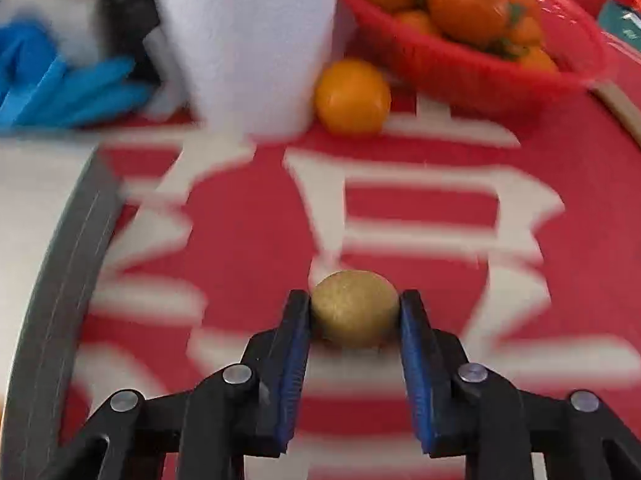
Q: The loose orange seen at (353, 96) or the brown-green kiwi: which is more compact in the real world?
A: The brown-green kiwi
Q: To bring the paper towel roll to the brown-green kiwi, is the motion to the right or to the left in the image?
A: Right
Q: In the frame, is the paper towel roll to the right or to the left of the loose orange seen at (353, 96)?
A: Left
